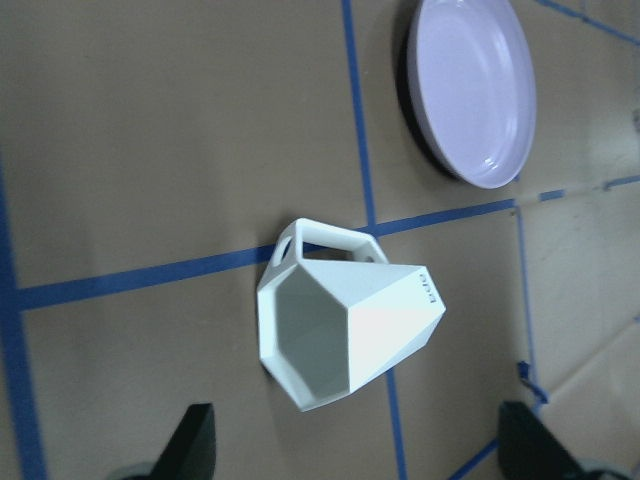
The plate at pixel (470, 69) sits 44.6 cm from the camera.
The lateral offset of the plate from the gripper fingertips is 13.0 cm to the right.
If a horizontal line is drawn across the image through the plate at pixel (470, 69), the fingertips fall below it.
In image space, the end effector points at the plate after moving up.
